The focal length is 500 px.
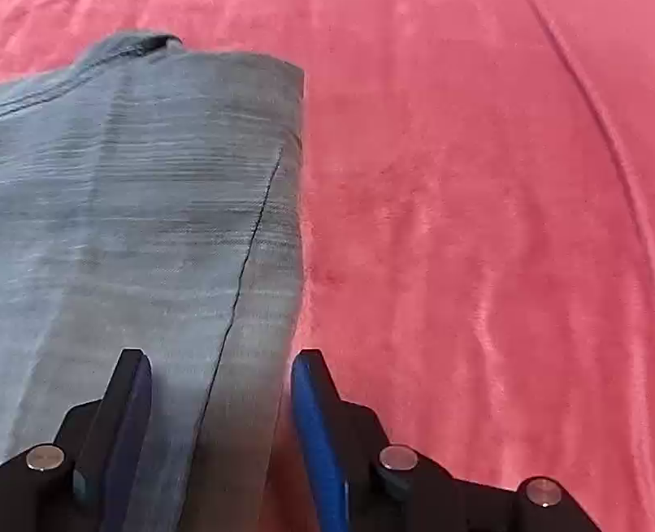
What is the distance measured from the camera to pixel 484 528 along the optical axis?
0.07 m

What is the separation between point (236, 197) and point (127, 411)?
0.09 metres

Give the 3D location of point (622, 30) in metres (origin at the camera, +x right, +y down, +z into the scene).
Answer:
(0.199, -0.140, 0.256)

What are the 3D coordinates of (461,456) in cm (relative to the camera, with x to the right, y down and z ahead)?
(4.5, 6.0, 15.0)

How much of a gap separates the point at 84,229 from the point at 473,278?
0.452 ft

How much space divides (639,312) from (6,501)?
213 mm

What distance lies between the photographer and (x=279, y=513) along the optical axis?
0.454ft

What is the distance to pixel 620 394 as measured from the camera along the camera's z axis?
158 mm

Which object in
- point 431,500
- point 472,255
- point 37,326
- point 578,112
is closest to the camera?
point 431,500

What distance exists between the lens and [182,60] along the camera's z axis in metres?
0.19

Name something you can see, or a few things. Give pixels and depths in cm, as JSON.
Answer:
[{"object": "pink bed", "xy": [557, 149], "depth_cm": 20.6}]

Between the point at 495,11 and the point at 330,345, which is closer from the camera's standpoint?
the point at 330,345

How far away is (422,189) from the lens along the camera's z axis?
19.3 centimetres

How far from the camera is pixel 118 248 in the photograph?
155mm

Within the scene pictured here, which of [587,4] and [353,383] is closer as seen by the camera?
[353,383]

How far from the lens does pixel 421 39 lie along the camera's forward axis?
23.1cm

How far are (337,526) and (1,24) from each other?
34.3cm

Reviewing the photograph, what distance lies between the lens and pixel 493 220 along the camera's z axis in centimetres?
18.6
